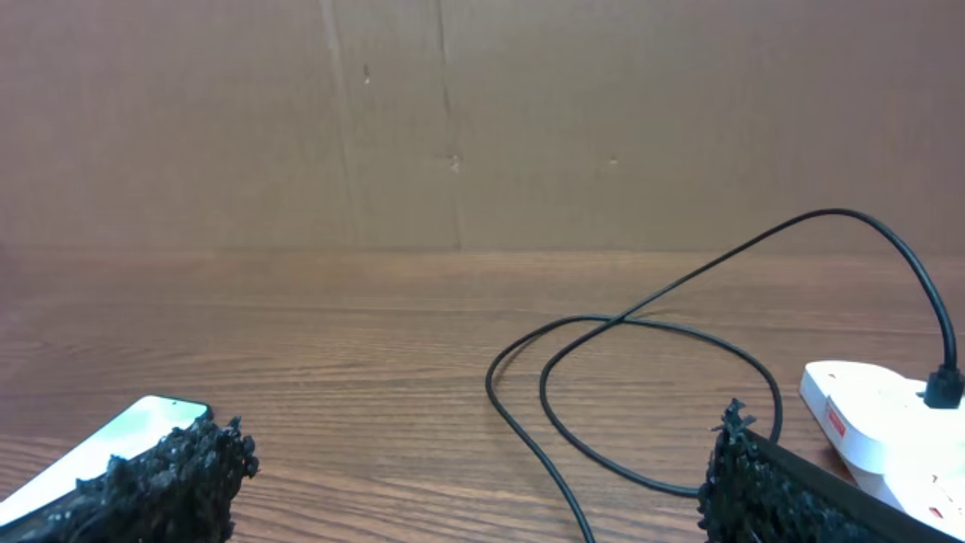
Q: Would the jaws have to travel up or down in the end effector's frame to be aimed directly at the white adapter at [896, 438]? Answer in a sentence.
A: To aim directly at the white adapter at [896, 438], the end effector must shift, in its own frame, down.
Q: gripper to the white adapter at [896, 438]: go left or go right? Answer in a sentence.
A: From the hand's current position, the white adapter at [896, 438] is to the right.
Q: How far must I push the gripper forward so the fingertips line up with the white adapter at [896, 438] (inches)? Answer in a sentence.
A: In the pointing direction, the distance still to close between the jaws and the white adapter at [896, 438] is 5.0 inches.
